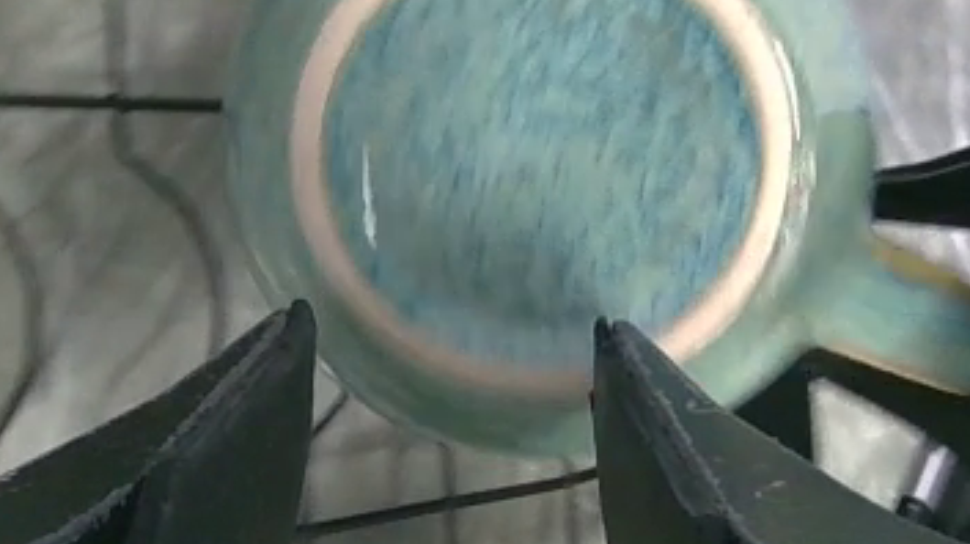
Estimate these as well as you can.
**Suppose the handle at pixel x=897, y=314 gets bumped leftward in the photo. Does that move it toward the centre?**
yes

**If the image gets a direction arrow showing which way the handle must move to reach the gripper, does it point left or right?**
left

